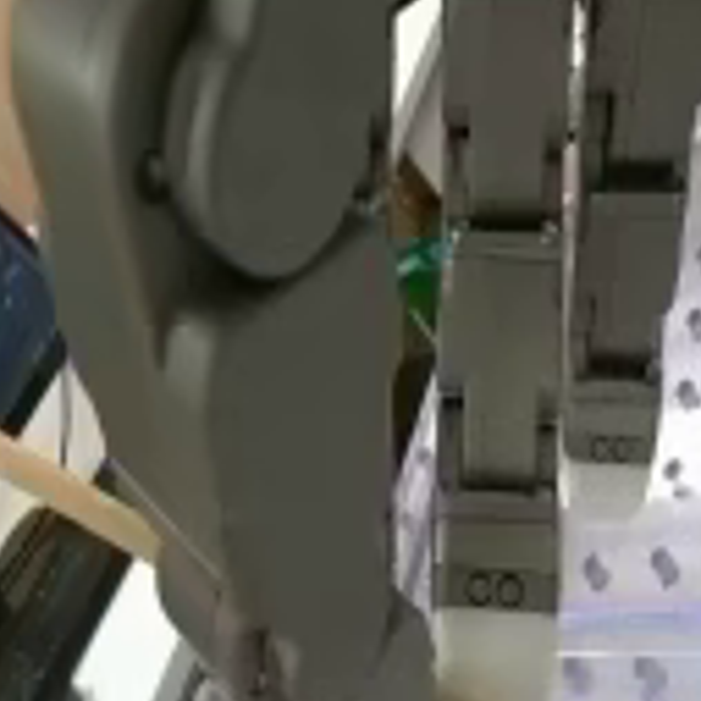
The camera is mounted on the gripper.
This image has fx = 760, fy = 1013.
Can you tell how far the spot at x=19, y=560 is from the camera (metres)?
Roughly 0.877 metres.
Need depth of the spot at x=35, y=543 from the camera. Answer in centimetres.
Roughly 87.7 centimetres.
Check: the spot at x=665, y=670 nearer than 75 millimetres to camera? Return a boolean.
False
